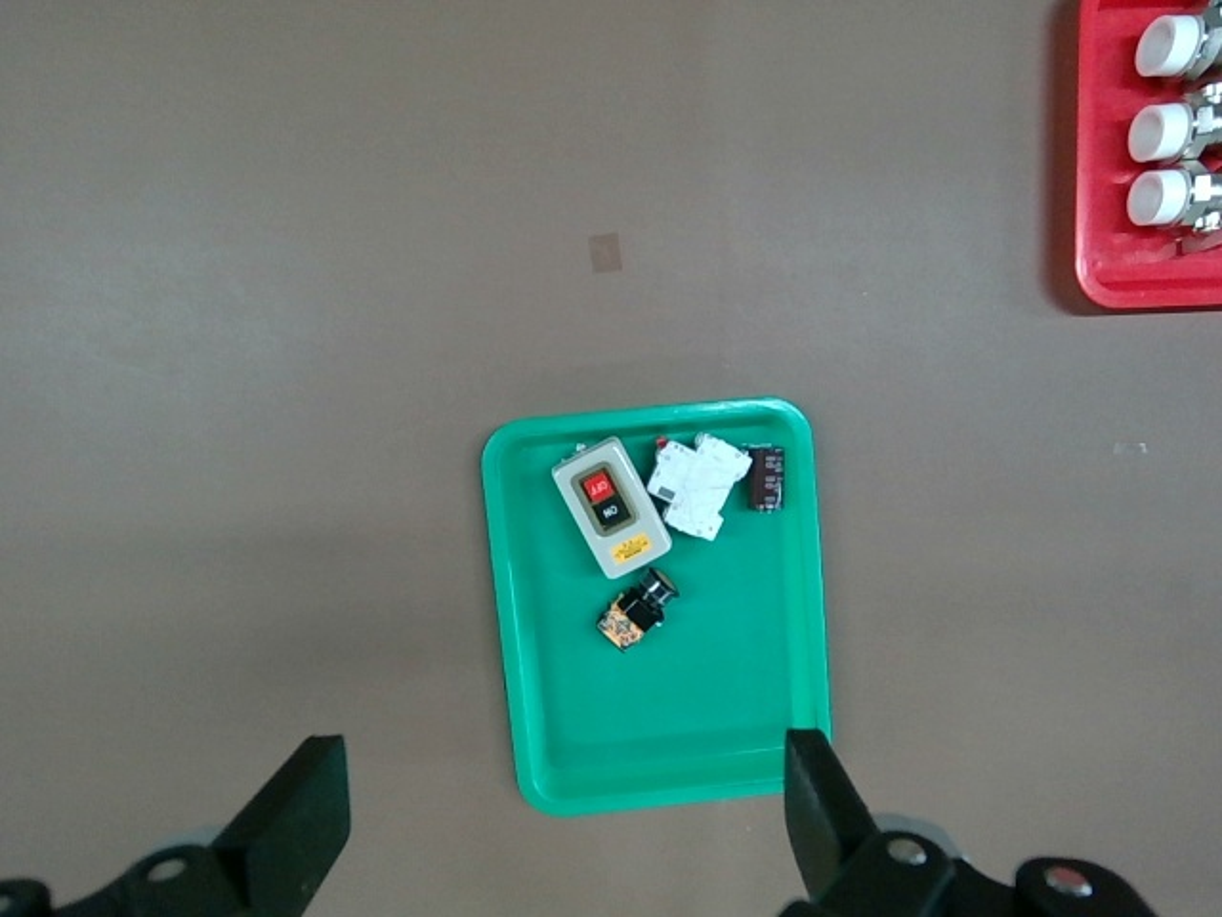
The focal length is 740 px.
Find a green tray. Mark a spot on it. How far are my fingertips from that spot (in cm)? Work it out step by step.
Where the fingertips would meet: pixel (570, 746), depth ≈ 16.4 cm
Green tray: pixel (680, 717), depth ≈ 63.4 cm
Forward = object depth − fingertip depth = 63.4 − 16.4 = 47.0 cm
Right of the fingertips ≈ 6.5 cm
Down from the fingertips ≈ 15.3 cm
Straight-line distance = √(forward² + right² + down²) = √(47.0² + 6.5² + 15.3²) = 49.9 cm
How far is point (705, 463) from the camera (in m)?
0.58
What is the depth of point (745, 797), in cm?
64.5
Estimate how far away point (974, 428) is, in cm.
61.7
